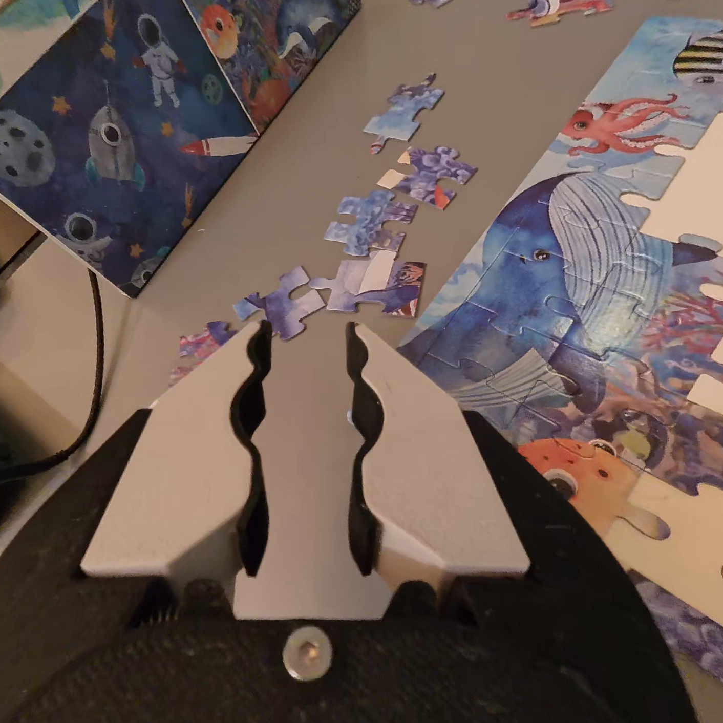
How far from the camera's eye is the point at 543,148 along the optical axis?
0.25m

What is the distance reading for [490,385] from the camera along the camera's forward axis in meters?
0.19

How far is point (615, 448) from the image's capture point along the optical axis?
0.17m

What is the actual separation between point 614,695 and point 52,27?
11.60 inches

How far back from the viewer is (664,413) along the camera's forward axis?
0.17 meters

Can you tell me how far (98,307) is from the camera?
235 mm

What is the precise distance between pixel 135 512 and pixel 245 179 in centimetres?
26.7

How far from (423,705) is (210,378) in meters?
0.08

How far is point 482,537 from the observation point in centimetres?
7.0

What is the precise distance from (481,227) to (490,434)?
0.17 metres

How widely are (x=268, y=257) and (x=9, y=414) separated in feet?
0.62

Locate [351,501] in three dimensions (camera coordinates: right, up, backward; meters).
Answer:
(-0.006, -0.058, -0.169)

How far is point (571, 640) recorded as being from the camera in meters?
0.06

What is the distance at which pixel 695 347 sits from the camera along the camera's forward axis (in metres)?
0.18

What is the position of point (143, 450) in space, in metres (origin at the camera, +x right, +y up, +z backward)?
(-0.045, -0.018, -0.079)

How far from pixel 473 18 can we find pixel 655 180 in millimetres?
187

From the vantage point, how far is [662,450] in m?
0.17

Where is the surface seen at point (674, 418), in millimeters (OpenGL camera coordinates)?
(118, -22, -174)
